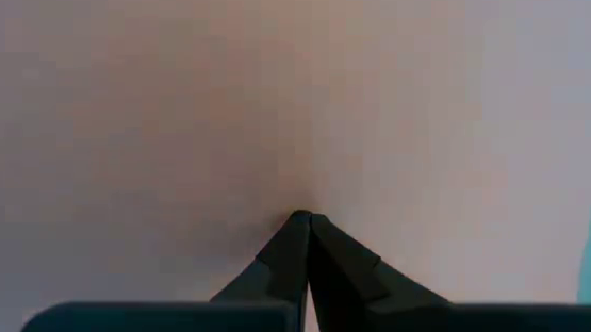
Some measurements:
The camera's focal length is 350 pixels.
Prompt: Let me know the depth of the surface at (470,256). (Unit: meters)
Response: Somewhere near 0.145 m.

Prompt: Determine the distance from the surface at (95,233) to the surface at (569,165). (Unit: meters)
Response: Around 0.182 m.

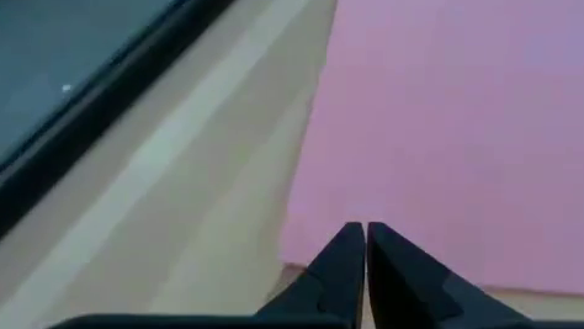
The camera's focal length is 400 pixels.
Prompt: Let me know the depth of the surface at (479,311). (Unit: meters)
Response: Somewhere near 0.057 m.

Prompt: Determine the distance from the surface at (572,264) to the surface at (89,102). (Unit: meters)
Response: Around 0.263 m.

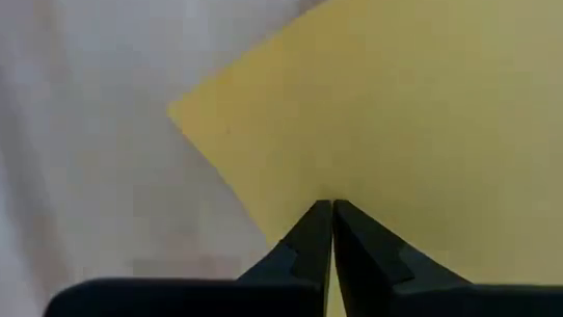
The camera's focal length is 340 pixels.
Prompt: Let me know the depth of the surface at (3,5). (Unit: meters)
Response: Somewhere near 0.111 m.

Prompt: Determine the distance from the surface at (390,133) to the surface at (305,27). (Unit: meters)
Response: Around 0.041 m.

